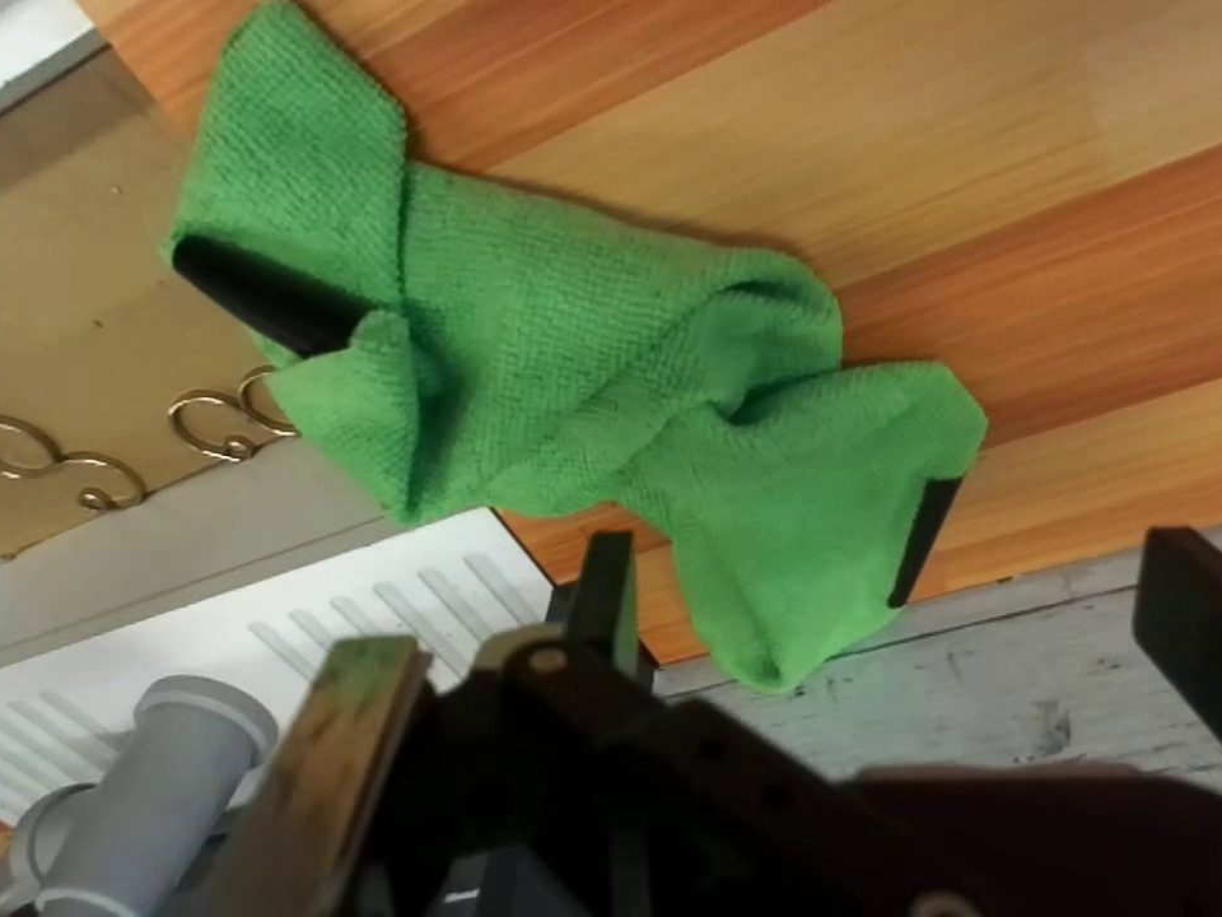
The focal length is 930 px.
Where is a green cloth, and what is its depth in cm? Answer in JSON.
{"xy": [537, 293], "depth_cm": 20.2}
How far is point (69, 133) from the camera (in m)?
0.308
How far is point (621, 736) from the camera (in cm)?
9.2
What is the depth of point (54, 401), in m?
0.387
